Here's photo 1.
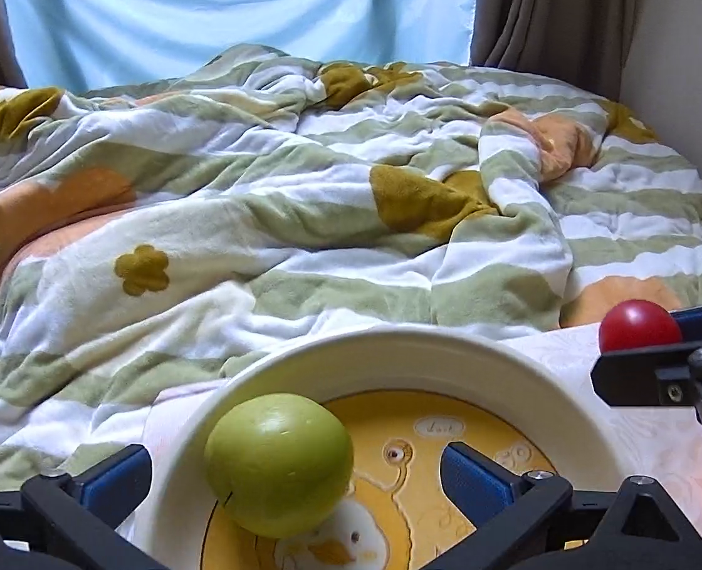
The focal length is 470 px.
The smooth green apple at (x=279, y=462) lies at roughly 5 in from the camera.
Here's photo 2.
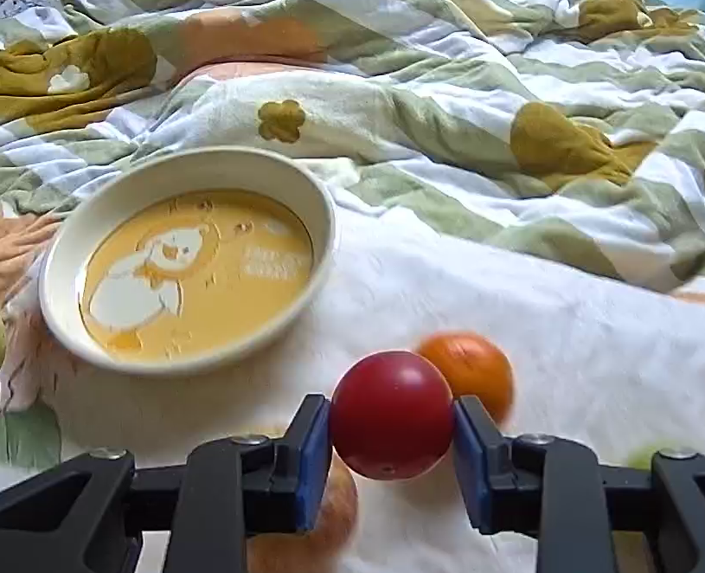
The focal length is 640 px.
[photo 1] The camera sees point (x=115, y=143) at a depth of 23 in.
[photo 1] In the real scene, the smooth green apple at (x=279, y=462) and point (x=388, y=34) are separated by 53 in, point to point.
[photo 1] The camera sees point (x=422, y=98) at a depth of 34 in.
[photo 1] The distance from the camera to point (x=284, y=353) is 8 in.
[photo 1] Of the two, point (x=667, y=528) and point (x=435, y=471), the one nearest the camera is point (x=667, y=528).
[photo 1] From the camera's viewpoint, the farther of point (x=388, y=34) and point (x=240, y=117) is point (x=388, y=34).
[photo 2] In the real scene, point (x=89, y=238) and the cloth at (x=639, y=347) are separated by 14 in, point to point.
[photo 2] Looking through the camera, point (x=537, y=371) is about 13 in away.
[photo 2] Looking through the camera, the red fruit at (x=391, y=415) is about 5 in away.
